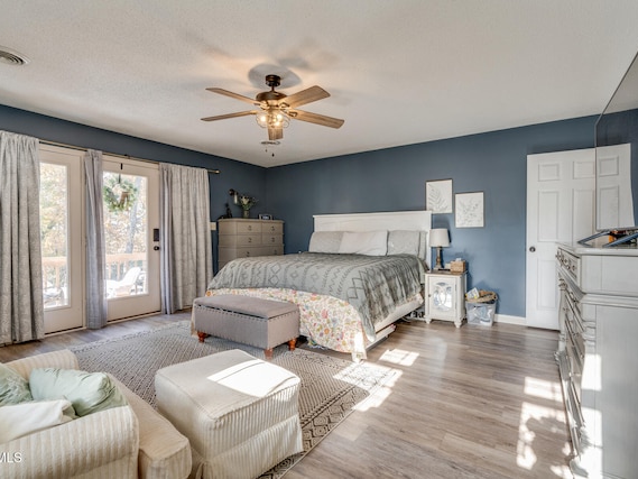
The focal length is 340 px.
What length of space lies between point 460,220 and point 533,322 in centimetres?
149

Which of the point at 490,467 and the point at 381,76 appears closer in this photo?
the point at 490,467

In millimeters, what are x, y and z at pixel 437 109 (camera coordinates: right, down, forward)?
(1247, -1361, 3536)

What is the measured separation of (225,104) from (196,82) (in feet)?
1.73

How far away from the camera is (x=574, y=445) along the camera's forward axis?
169 centimetres

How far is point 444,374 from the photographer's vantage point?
8.77ft

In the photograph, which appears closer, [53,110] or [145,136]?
[53,110]

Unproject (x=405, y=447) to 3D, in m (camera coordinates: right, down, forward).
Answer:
(0.46, 1.10, 1.79)

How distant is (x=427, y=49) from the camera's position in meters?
2.36

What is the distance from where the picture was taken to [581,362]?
5.21 feet

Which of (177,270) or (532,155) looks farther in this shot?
(177,270)

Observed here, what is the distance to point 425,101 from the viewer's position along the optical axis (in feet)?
10.9

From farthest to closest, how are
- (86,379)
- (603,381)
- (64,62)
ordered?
1. (64,62)
2. (603,381)
3. (86,379)

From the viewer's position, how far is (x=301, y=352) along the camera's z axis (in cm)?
318

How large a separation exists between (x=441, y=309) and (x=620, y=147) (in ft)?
8.21

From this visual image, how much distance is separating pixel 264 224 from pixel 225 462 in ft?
15.3

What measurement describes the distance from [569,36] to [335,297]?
255 centimetres

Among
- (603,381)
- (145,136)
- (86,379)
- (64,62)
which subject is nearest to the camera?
(86,379)

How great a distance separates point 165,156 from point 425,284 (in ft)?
13.2

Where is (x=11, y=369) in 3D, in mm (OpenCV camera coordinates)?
(-1240, 526, 1380)

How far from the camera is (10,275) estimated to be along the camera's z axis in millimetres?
3431

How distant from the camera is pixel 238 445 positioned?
4.84ft

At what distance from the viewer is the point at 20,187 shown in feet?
11.5
